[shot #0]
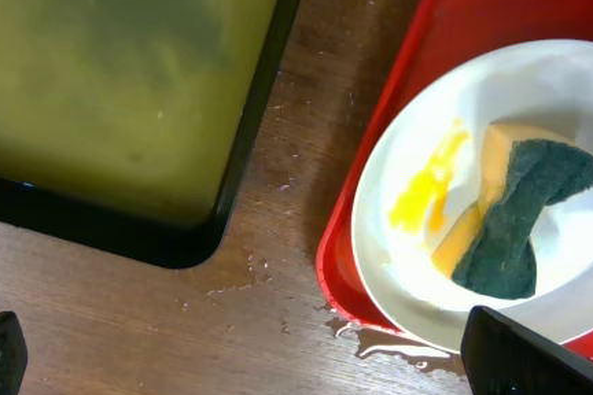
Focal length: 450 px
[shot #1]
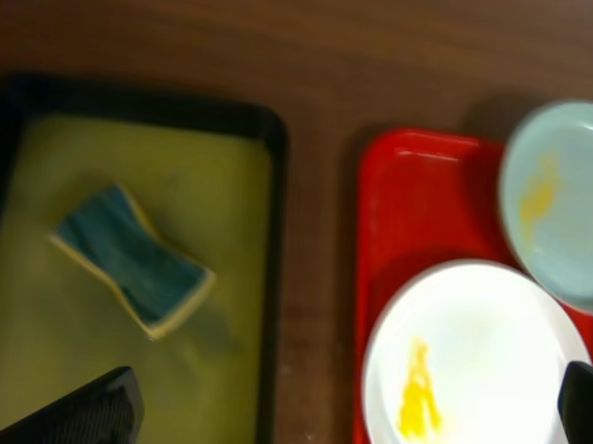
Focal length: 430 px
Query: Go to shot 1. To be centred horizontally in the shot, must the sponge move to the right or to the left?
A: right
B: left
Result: A
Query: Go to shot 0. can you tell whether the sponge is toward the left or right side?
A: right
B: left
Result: A
